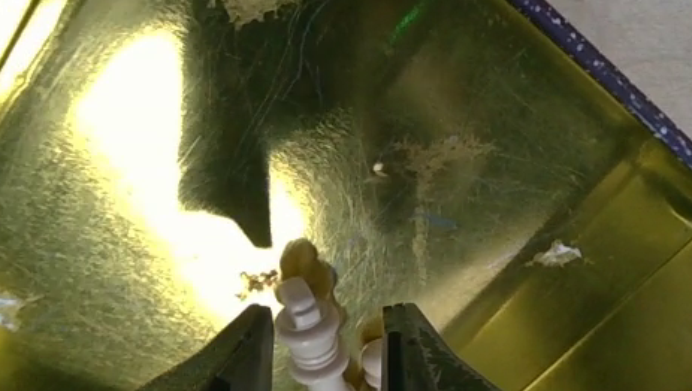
Depth to point <558, 329>, please.
Answer: 18.8 centimetres
Tell me: point <142, 67> or point <490, 287>, which is nearer the camera?
Answer: point <142, 67>
distance from camera to point <223, 314>?
Answer: 17.2 centimetres
which one closer to camera, point <348, 67> or point <544, 351>?
Answer: point <348, 67>
I'd like the distance from the camera to point <29, 166>.
Answer: 14.5 centimetres
